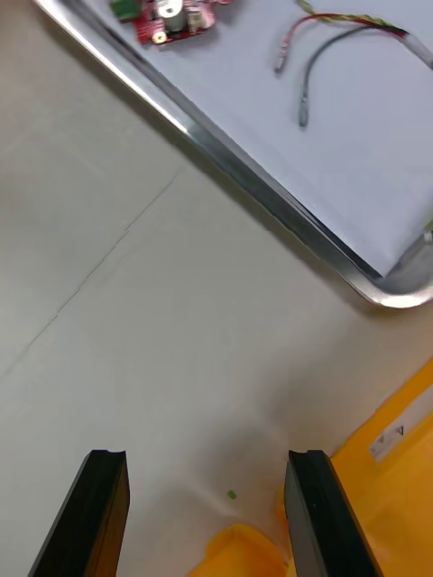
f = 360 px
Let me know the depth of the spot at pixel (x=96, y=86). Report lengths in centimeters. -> ~23.4cm
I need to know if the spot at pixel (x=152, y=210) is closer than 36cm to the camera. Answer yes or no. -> Yes
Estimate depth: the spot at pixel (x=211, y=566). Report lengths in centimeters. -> ~27.2cm
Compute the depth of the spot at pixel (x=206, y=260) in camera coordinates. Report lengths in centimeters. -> ~25.0cm
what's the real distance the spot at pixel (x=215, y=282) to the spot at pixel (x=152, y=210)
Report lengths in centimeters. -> ~6.6cm
